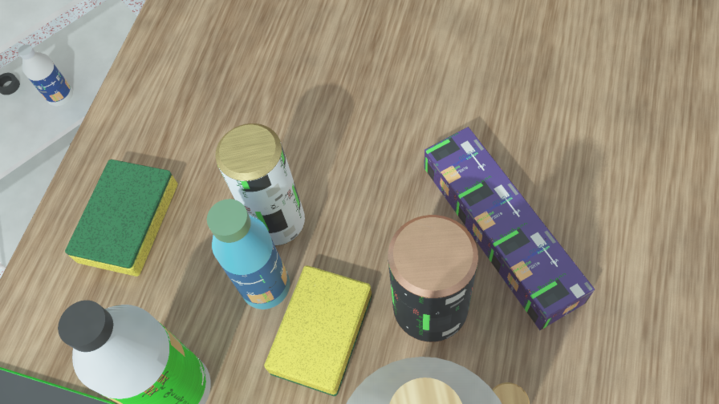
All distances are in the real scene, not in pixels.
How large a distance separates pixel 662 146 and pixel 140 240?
504 millimetres

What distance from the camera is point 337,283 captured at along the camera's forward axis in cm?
60.1

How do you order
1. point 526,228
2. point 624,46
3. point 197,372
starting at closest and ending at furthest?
point 197,372, point 526,228, point 624,46

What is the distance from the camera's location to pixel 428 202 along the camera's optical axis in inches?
25.95

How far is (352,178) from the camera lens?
26.68 inches

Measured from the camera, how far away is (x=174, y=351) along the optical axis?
1.664 ft

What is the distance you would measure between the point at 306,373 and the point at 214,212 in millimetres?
159

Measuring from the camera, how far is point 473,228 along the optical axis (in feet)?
2.048

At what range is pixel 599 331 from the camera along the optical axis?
0.590m

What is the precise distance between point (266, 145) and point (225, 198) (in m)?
0.153

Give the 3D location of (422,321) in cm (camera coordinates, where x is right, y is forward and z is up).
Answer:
(5.0, 54.5, -9.5)

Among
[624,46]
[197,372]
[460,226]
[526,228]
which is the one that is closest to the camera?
[460,226]

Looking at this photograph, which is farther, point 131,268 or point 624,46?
point 624,46

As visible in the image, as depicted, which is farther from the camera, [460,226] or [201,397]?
[201,397]

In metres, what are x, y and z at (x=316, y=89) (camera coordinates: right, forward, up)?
(-0.045, 0.731, 0.119)

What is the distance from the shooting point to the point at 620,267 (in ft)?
2.017

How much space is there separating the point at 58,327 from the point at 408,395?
0.854ft

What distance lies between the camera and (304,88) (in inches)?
28.84

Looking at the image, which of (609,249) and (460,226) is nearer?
(460,226)

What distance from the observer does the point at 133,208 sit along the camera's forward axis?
651 mm

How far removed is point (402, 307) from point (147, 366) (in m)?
0.195

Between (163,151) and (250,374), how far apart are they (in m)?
0.255

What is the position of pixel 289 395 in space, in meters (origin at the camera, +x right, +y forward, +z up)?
(-0.060, 0.585, -0.164)
